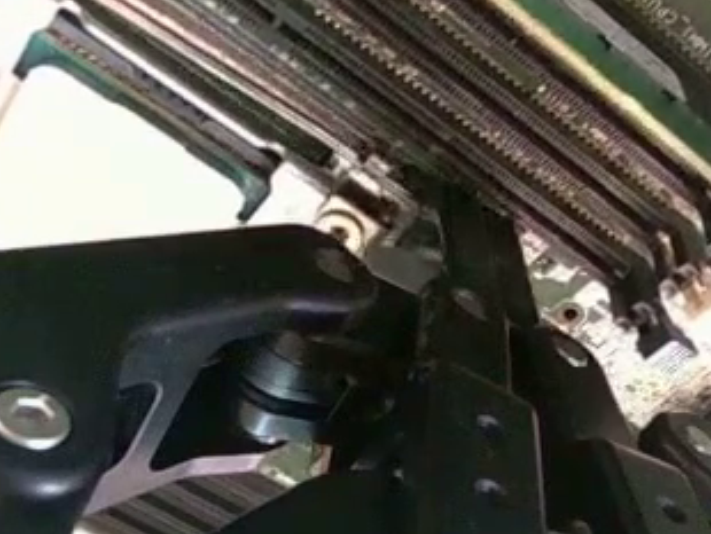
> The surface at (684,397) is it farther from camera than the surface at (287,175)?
Yes.
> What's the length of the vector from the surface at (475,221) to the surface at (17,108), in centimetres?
7.5 cm.
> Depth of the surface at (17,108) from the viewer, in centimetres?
14.6 cm.
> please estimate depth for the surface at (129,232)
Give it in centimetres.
15.8 cm.
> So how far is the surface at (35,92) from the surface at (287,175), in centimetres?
4.1 cm.
